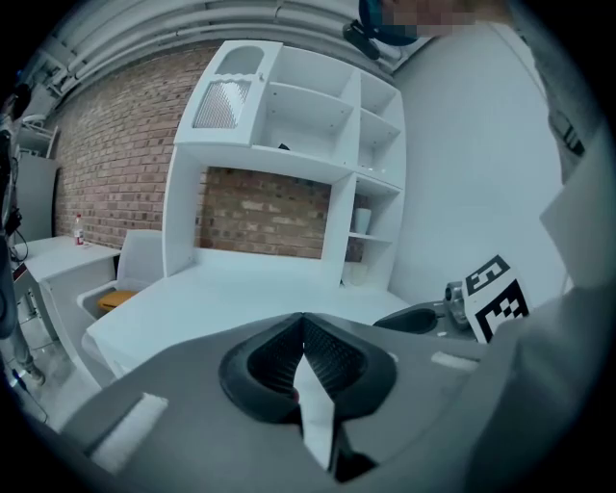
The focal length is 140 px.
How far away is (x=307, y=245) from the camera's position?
0.88 m

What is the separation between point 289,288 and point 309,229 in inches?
15.95

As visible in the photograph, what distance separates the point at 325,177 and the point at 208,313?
72.8 centimetres

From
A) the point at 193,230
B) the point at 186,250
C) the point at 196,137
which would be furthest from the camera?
the point at 193,230

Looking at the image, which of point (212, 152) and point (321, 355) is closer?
point (321, 355)

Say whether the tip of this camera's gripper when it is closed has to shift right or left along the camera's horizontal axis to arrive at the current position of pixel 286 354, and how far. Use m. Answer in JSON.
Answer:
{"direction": "left", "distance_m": 0.021}

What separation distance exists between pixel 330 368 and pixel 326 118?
91.7 cm

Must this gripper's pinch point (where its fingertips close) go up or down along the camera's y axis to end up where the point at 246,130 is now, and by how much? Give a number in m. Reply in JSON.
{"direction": "up", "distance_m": 0.450}

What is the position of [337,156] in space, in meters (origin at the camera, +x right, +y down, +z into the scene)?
(0.159, -0.441, 0.674)

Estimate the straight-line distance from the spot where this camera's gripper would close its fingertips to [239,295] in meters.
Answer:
0.45

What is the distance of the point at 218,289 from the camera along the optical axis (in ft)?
1.55

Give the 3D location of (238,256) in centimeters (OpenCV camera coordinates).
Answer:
(-35.5, 7.5, 71.4)

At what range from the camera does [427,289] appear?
69.2 centimetres

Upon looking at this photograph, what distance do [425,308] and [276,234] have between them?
0.77 metres

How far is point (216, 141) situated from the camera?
0.40m

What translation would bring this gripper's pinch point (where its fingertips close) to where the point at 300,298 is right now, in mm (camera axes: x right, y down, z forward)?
(-28, 152, 395)

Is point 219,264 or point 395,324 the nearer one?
point 395,324

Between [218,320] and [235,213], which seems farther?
[235,213]

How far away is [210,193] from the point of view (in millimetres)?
709

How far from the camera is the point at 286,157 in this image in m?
0.51

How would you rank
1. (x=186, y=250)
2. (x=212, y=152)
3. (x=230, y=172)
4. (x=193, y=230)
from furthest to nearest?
(x=230, y=172)
(x=193, y=230)
(x=186, y=250)
(x=212, y=152)

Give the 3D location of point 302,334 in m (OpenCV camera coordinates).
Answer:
(-0.003, 0.070, 0.100)

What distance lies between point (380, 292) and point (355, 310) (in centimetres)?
25.7

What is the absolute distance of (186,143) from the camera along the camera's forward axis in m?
0.38

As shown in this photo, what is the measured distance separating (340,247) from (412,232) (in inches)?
24.55

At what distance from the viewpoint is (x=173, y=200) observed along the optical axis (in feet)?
1.46

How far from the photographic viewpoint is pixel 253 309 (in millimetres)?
396
